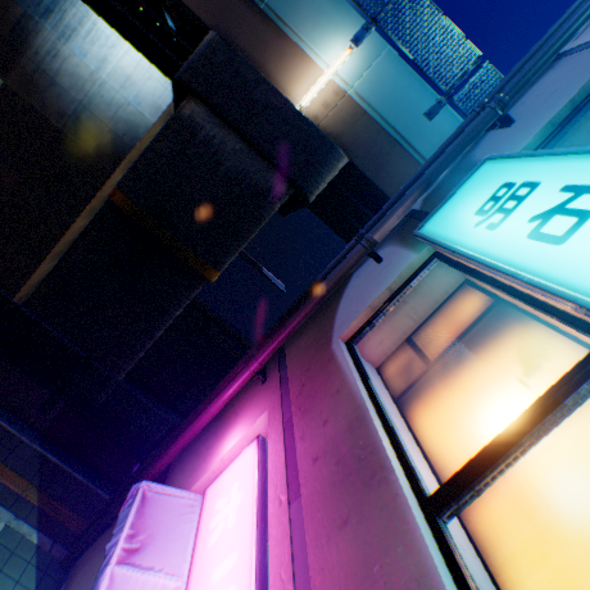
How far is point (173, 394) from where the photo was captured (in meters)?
23.9

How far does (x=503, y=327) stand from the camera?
4183 mm

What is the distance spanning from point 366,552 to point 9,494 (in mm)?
7991

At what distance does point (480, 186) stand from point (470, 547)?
11.9ft

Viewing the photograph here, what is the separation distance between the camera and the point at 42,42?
1616 cm

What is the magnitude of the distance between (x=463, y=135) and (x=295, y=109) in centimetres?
448

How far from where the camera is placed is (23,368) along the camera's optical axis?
8682mm

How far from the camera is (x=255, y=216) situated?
382 inches

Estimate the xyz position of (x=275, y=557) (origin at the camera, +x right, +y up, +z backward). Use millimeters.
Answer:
(-178, -2102, -3552)

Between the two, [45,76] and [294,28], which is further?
[45,76]

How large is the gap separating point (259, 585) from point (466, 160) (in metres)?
5.69

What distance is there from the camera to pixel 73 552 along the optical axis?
722 cm

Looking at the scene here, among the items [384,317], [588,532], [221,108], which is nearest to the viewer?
[588,532]

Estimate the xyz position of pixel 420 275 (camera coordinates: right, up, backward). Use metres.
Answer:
(1.53, 0.28, -5.18)

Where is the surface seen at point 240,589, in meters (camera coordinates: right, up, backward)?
(-0.49, -2.50, -3.77)

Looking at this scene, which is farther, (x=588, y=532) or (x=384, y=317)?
(x=384, y=317)

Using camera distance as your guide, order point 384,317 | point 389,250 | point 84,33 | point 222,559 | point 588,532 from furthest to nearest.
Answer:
point 84,33 → point 389,250 → point 384,317 → point 222,559 → point 588,532

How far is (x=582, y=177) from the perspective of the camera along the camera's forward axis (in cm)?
347

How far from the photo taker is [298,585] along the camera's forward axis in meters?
3.15

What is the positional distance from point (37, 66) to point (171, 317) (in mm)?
14626

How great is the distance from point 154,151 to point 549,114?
7674 mm

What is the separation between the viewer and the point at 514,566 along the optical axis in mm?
2787

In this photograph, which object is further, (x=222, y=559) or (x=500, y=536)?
(x=222, y=559)
